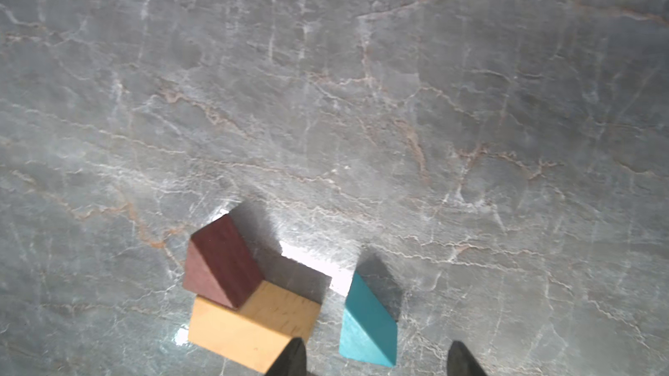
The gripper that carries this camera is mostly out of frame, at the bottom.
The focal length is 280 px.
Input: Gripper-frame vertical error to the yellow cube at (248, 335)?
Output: Down: 37 mm.
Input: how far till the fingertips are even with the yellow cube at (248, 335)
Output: 38 mm.
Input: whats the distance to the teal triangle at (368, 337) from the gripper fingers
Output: 44 mm.
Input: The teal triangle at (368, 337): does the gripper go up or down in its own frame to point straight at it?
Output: Down.
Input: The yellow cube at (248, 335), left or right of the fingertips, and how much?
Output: Left: 65 mm.
